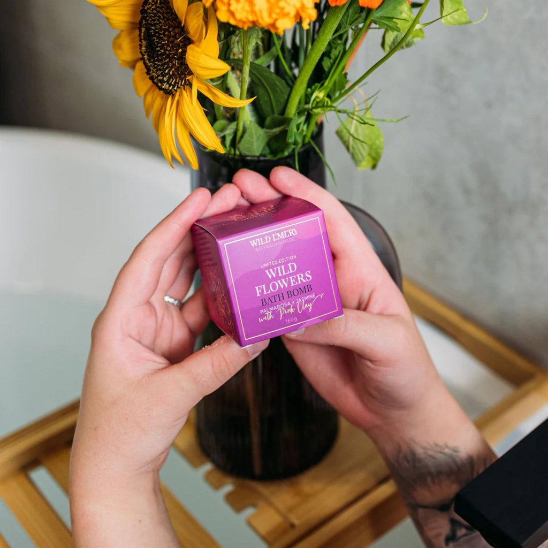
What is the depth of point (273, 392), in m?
0.654
